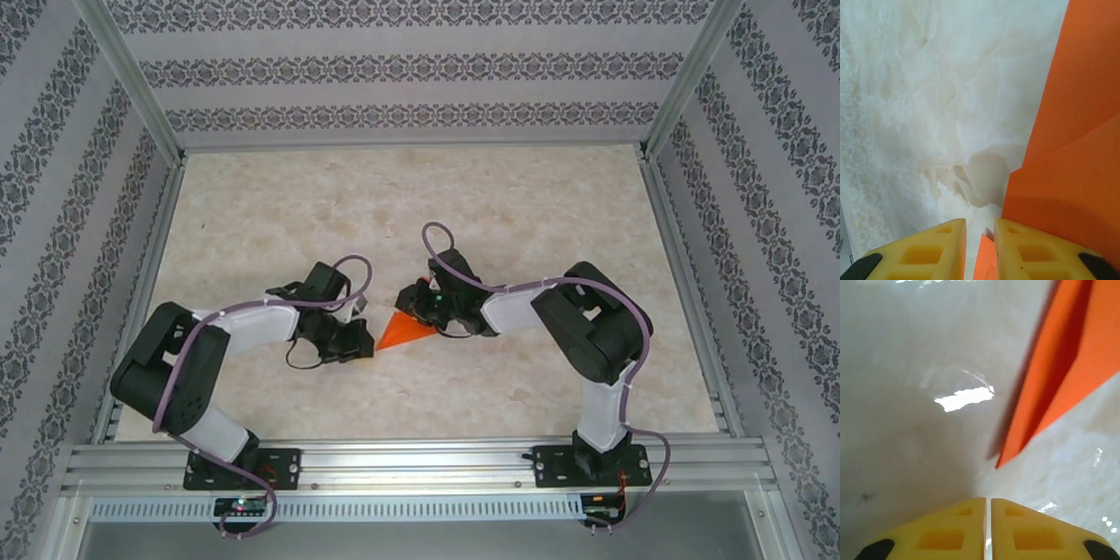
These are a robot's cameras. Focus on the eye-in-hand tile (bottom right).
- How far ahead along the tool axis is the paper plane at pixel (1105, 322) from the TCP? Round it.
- The gripper's remaining advance to be level with the paper plane at pixel (1105, 322) is 4 cm.
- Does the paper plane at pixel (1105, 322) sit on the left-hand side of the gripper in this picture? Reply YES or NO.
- NO
